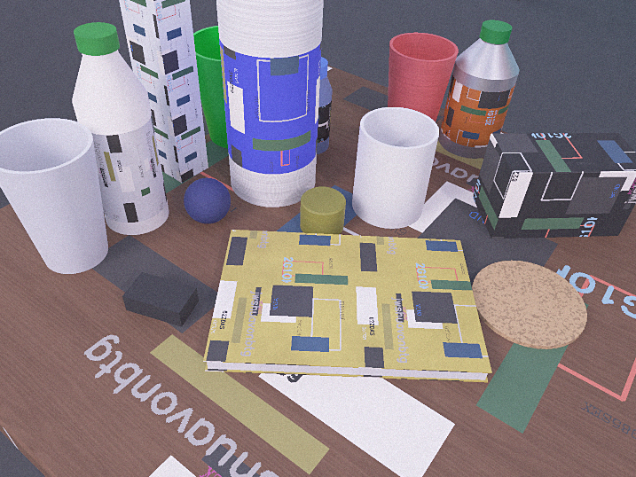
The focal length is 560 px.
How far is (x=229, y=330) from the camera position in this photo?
1.390 feet

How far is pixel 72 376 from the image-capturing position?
0.40m

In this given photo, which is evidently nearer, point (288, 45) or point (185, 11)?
point (288, 45)

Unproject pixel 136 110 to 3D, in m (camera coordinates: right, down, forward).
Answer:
(-0.143, -0.101, 0.443)

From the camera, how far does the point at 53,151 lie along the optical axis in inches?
18.16

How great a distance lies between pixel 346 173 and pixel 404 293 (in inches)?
7.42

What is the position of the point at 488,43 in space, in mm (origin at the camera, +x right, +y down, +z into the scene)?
(174, -199, 565)

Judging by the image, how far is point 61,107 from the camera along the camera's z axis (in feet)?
7.08

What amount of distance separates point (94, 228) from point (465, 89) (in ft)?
1.28

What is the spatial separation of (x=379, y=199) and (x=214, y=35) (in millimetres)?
265

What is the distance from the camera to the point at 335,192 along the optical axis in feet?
1.71

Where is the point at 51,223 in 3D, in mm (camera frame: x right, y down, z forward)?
(-204, -11, 431)

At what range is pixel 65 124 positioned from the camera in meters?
0.45

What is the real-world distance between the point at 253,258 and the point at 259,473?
18.3 cm

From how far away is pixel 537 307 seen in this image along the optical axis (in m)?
0.46

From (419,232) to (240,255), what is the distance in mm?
173

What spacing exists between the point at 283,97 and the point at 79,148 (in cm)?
17.2

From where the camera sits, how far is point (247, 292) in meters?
0.45

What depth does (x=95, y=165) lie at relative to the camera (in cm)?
43.9
